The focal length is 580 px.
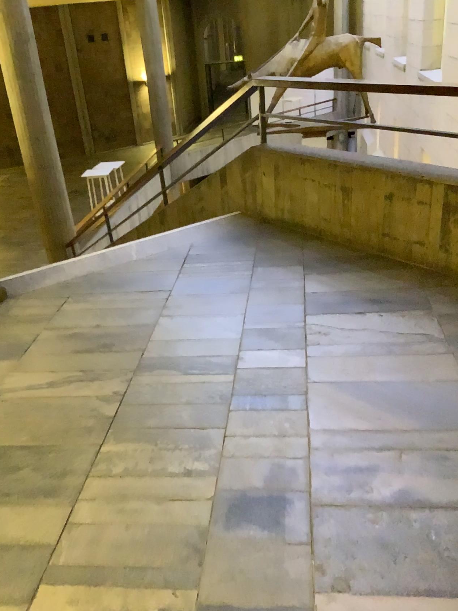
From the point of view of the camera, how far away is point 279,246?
3.85m

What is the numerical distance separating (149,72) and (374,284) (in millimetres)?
2128

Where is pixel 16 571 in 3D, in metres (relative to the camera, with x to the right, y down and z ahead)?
(-0.61, 0.76, 1.63)

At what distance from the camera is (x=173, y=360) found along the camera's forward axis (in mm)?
2626

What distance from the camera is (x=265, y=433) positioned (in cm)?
211

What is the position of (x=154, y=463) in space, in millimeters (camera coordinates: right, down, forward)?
(-260, 552, 2006)

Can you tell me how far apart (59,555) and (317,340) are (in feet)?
4.79

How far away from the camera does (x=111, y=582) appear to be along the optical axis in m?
1.57

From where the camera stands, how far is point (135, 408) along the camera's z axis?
2.31 meters

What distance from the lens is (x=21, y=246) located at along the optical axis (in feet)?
12.4

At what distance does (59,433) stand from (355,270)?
1931 millimetres

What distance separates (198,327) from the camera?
2.89 m

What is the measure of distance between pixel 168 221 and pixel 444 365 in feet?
8.76

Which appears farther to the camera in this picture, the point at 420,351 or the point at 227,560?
the point at 420,351

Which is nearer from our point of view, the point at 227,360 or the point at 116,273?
the point at 227,360

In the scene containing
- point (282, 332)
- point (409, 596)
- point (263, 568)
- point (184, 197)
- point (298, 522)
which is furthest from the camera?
point (184, 197)

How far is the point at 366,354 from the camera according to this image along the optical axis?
252 cm

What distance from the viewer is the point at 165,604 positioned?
150 centimetres

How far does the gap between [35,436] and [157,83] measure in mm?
2716

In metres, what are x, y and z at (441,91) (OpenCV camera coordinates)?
(1.09, -1.09, 2.99)

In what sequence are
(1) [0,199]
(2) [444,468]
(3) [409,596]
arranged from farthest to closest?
(1) [0,199], (2) [444,468], (3) [409,596]

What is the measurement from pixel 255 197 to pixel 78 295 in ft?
5.36
